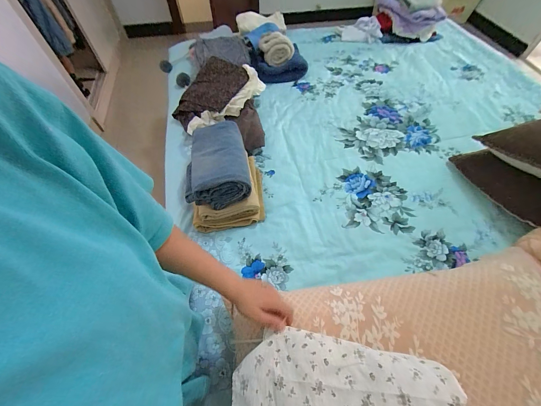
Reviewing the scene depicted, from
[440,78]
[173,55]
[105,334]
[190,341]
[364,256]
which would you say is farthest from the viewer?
[173,55]

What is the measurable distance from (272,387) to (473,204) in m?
0.85

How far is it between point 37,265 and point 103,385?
0.394 feet

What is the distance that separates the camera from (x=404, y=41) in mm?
1386

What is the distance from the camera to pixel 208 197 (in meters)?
0.73

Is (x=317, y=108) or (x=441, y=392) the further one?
(x=317, y=108)

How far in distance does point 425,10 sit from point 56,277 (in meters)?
1.70

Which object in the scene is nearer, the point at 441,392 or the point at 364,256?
the point at 441,392

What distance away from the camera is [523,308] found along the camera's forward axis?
463 mm

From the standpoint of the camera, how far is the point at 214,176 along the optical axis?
0.70 meters

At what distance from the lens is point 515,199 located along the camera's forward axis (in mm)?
761

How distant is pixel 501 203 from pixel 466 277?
0.45 metres

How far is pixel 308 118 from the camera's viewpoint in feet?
3.61

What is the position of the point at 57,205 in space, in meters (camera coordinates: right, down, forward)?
(-0.175, 0.002, 0.204)

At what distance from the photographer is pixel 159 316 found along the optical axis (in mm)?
292

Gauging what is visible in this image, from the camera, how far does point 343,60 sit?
1349 mm

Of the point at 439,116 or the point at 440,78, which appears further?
the point at 440,78

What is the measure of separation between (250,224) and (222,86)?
0.65 meters

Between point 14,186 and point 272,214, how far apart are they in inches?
27.02

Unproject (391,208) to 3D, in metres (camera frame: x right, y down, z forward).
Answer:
(0.410, 0.018, 0.837)

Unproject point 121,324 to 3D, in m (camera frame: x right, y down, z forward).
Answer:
(-0.142, 0.116, 0.236)

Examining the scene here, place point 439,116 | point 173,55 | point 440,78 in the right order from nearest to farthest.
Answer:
1. point 439,116
2. point 440,78
3. point 173,55

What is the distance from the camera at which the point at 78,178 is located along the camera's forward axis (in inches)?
8.71
